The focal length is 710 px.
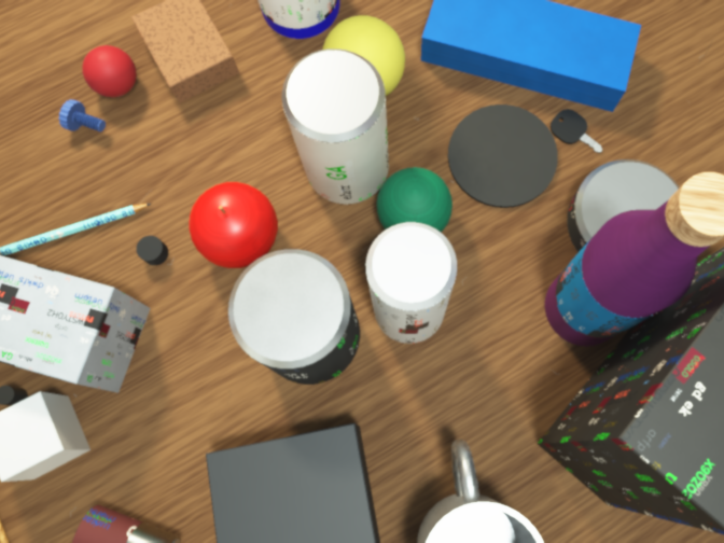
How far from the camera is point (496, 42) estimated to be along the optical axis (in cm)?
54.9

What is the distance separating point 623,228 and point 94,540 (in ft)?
1.272

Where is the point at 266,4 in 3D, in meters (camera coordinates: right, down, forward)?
(-0.075, -0.212, 0.567)

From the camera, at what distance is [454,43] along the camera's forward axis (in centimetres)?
55.1

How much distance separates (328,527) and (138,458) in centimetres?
16.0

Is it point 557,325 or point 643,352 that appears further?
point 557,325

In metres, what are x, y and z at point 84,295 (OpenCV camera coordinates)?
(-0.182, 0.016, 0.479)

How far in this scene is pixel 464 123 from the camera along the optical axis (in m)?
0.567

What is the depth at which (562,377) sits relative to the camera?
1.694 ft

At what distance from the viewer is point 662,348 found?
37.0 centimetres

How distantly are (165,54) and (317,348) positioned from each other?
0.962 feet

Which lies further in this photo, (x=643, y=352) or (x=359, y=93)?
(x=359, y=93)

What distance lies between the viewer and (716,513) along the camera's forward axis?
0.987ft

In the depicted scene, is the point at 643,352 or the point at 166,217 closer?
the point at 643,352

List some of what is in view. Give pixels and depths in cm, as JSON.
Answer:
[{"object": "can", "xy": [338, 124], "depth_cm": 44.4}, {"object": "bolt", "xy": [78, 117], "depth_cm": 57.3}, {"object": "coaster", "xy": [502, 155], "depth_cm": 55.8}, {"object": "block", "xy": [534, 46], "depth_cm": 54.7}]

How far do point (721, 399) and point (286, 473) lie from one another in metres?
0.266

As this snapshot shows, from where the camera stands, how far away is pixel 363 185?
0.526m

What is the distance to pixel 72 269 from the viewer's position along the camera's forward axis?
0.558 meters
